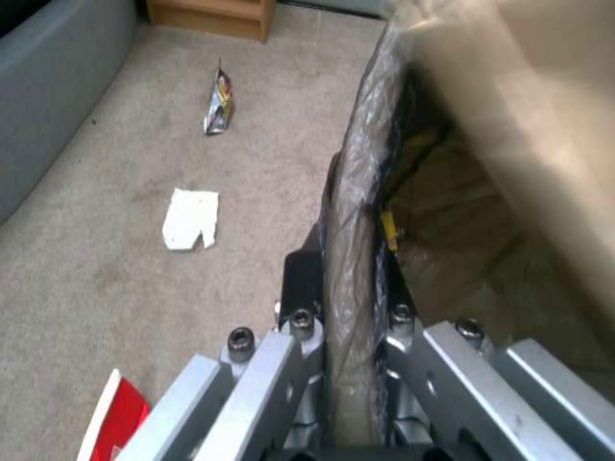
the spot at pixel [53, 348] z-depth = 48.0 centimeters
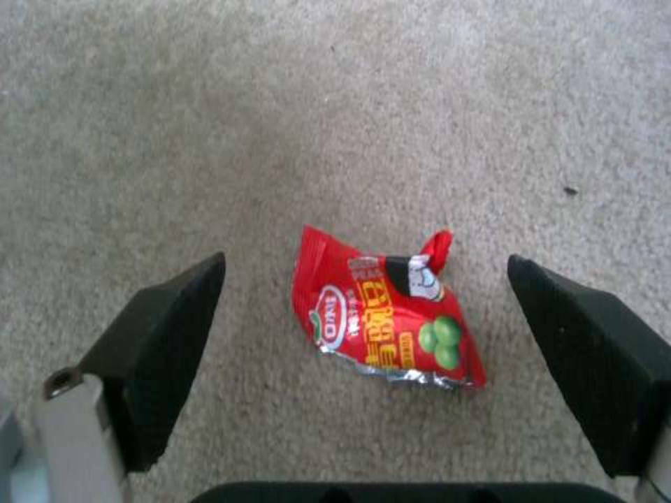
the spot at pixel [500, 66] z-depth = 19.1 centimeters
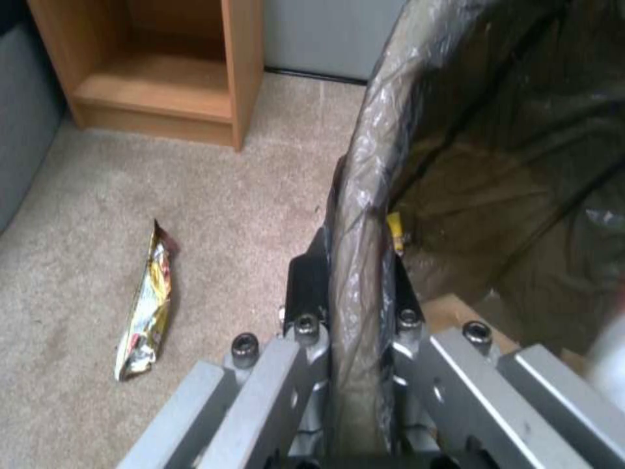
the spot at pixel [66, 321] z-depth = 50.9 centimeters
